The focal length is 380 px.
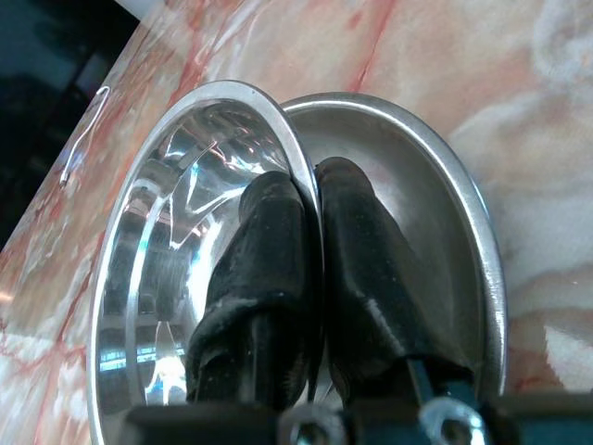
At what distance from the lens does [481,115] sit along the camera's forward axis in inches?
5.75

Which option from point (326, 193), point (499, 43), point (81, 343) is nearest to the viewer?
point (326, 193)

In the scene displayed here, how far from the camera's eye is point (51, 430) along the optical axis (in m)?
0.265

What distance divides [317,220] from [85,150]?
0.606 metres

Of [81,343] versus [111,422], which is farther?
[81,343]

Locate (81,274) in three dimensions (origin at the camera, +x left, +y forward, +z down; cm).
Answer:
(20.5, 36.4, 5.6)

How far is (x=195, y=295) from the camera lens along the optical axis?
178 millimetres

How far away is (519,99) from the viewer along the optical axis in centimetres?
14.0

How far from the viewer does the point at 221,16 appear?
16.89 inches

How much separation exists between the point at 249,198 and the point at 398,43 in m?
0.157

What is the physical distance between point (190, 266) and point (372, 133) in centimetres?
10.3

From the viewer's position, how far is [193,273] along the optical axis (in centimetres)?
18.0

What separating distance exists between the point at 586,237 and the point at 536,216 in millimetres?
14

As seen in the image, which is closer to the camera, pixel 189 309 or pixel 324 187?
pixel 324 187

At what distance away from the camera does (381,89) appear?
191 mm

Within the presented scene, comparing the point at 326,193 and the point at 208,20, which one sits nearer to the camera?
the point at 326,193

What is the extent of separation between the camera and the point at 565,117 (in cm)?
12.6

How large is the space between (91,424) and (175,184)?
0.341ft

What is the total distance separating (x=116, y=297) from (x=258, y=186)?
0.424 feet

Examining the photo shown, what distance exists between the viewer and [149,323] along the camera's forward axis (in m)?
0.179

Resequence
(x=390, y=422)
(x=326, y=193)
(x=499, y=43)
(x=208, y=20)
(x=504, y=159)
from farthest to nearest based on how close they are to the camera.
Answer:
1. (x=208, y=20)
2. (x=499, y=43)
3. (x=504, y=159)
4. (x=326, y=193)
5. (x=390, y=422)

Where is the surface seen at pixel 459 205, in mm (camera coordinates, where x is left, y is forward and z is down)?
(-55, 124, -4)

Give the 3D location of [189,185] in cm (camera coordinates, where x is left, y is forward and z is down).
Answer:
(4.7, 17.0, -1.4)
